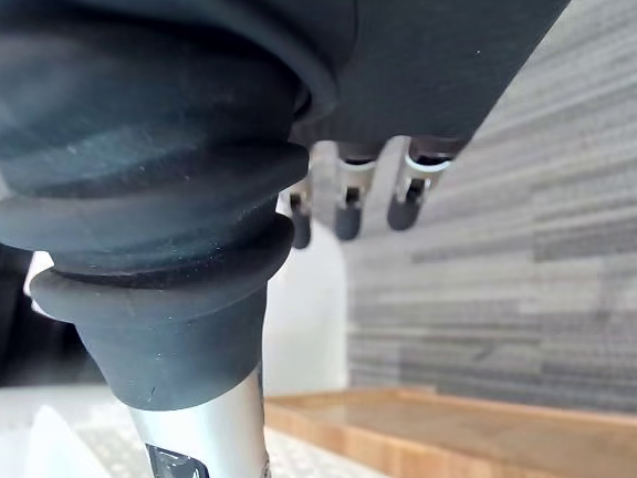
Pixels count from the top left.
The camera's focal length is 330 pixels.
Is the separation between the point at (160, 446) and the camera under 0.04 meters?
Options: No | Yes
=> No
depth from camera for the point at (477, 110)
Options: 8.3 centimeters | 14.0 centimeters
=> 8.3 centimeters
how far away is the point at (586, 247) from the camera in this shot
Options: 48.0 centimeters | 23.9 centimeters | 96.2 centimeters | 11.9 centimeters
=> 48.0 centimeters
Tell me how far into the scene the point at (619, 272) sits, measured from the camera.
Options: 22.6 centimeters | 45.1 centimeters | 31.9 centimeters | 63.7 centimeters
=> 45.1 centimeters
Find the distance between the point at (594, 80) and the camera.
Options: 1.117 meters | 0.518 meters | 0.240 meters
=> 0.518 meters
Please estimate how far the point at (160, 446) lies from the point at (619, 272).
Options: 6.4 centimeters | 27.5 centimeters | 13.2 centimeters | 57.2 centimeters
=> 57.2 centimeters
